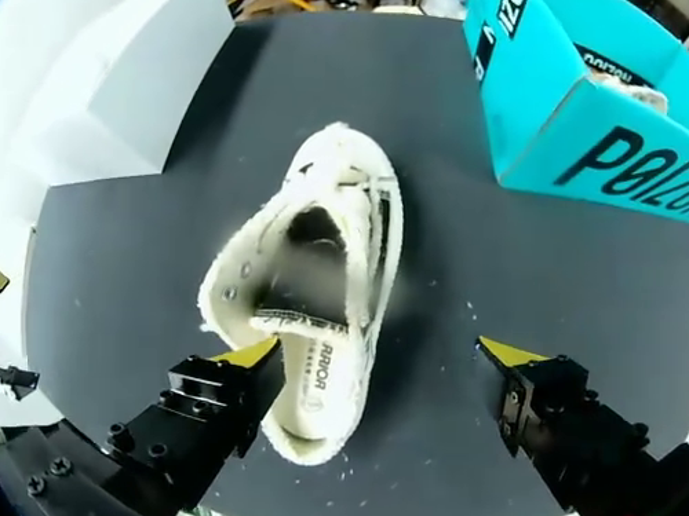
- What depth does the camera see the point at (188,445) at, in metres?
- 0.052 m
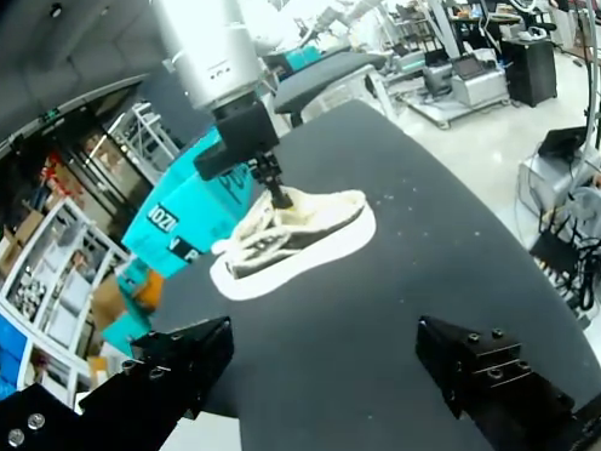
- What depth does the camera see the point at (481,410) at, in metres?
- 0.043 m
